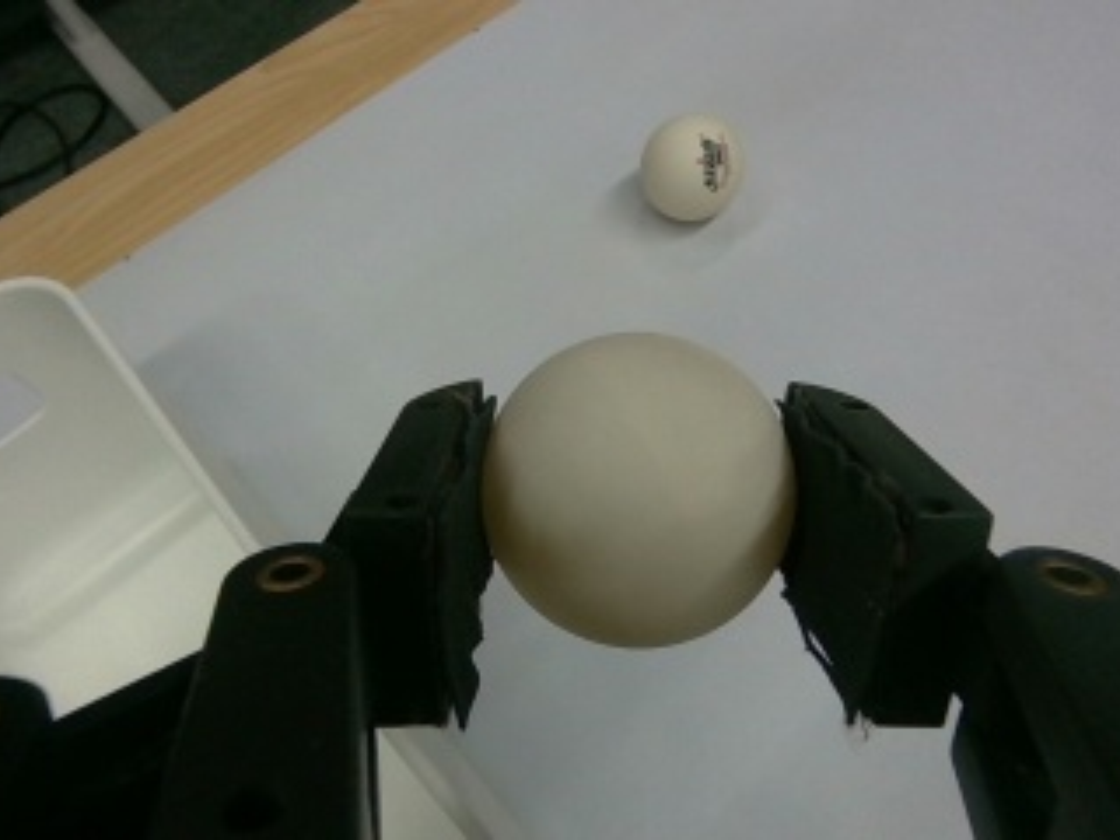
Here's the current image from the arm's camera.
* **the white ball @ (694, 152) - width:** 3.8 centimetres
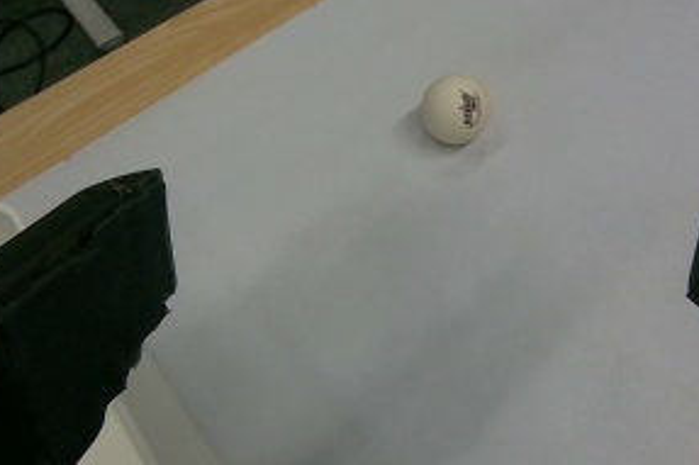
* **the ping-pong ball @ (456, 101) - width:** 3.9 centimetres
